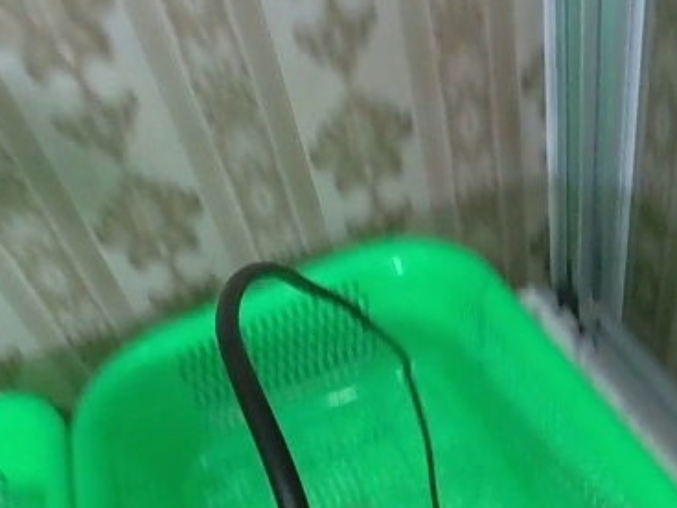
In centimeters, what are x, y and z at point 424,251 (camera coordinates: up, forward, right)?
(0.1, 45.8, 5.3)

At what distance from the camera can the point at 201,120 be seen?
1.373ft

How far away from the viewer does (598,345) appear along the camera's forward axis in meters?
0.555

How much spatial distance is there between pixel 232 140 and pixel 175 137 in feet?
0.111

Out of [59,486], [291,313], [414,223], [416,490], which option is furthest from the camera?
[414,223]

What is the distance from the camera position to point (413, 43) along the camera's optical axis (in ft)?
1.411

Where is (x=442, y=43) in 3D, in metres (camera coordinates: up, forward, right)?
(0.122, 0.436, 0.060)

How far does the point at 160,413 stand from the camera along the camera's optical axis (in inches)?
17.83

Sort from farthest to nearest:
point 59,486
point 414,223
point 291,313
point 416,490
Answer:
1. point 414,223
2. point 291,313
3. point 416,490
4. point 59,486

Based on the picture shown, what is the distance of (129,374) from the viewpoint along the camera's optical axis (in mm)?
437

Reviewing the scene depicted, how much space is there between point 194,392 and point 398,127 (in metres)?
0.216

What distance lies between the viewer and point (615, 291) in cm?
54.7

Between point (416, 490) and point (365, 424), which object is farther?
point (365, 424)

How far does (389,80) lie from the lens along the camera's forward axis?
17.30 inches

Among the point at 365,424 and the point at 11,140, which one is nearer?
the point at 11,140

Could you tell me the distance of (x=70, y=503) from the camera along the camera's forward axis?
367 millimetres

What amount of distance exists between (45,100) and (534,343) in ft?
0.958

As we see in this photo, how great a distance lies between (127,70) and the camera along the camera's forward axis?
0.390 metres

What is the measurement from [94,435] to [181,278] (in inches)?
4.70

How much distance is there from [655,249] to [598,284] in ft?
0.241

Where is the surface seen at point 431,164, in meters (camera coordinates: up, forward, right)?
(0.058, 0.482, 0.060)

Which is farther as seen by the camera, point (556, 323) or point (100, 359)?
point (556, 323)

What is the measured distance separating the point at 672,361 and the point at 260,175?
1.030ft
